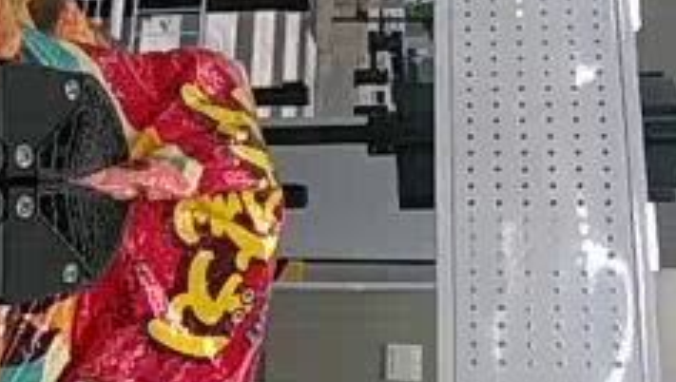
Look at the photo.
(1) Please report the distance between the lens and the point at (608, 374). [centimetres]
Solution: 54.0 cm.
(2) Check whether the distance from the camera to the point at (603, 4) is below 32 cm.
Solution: No.
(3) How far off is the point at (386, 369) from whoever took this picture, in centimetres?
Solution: 215.9 cm.
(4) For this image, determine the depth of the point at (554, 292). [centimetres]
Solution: 55.8 cm.
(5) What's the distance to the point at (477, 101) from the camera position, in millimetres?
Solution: 601 mm.
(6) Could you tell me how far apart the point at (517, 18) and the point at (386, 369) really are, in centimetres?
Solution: 173.6 cm.
